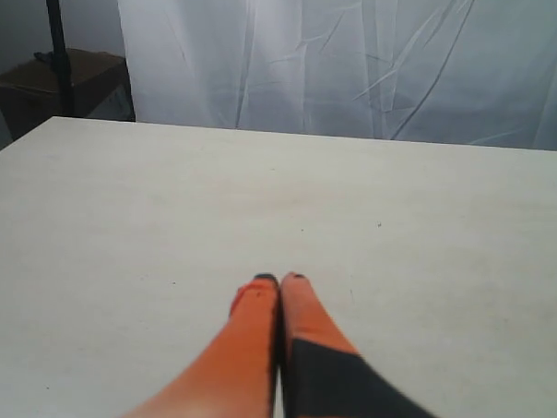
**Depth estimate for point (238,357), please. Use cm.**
8

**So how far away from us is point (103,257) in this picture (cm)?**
43

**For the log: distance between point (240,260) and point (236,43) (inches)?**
18

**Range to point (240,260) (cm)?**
44

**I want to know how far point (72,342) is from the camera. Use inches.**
14

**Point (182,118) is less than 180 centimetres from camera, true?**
yes

